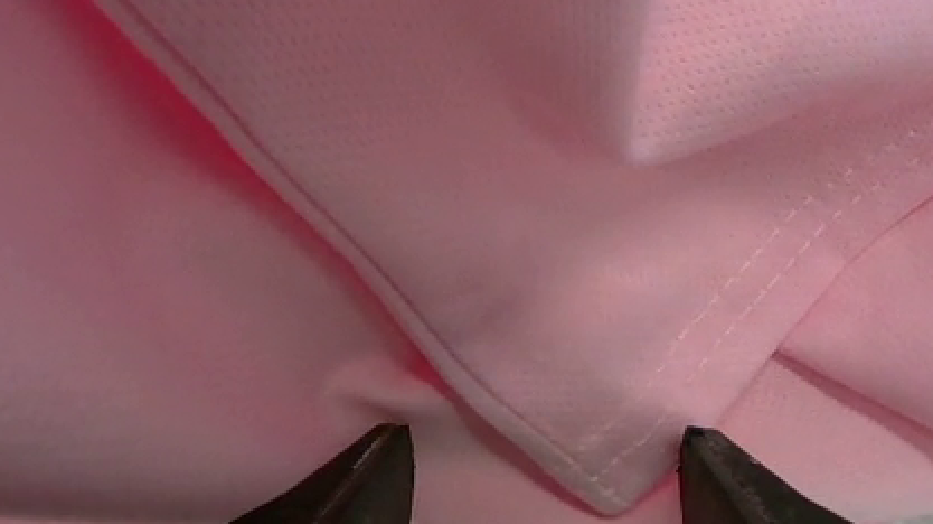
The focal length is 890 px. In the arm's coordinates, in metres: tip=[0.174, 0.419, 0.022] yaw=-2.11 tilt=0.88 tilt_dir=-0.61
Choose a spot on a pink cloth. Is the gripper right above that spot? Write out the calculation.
Pink cloth: at (602, 3)
Where the gripper would land: (542, 446)
Gap right in the image ≈ 0.006 m
Gap up in the image ≈ 0.061 m
Image right, in the arm's axes = (cos(yaw), sin(yaw)) = (cos(-2.11), sin(-2.11)) = (-0.513, -0.858)
Image up, in the arm's axes = (-sin(yaw), cos(yaw)) = (0.858, -0.513)
Move = gap right * image right + gap up * image up = 0.006 * (-0.513, -0.858) + 0.061 * (0.858, -0.513) = (0.049, -0.036) m
New position = tip + move = (0.174, 0.419) + (0.049, -0.036) = (0.223, 0.383) m
Distance to move = sqrt(0.049^2 + (-0.036)^2) = 0.061 m
Lined up (within 0.02 m)? 0.061 >= 0.02, so no
